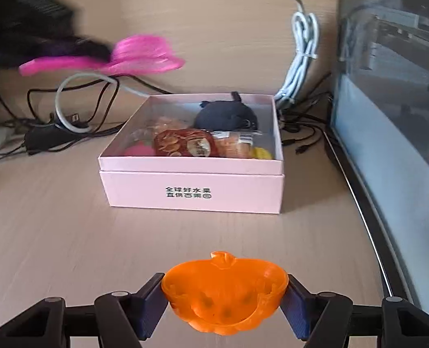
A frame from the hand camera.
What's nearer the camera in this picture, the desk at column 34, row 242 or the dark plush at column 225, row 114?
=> the desk
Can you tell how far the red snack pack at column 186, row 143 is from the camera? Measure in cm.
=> 36.8 centimeters
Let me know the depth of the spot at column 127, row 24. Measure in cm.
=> 45.3 centimeters
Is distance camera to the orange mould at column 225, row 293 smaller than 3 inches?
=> no
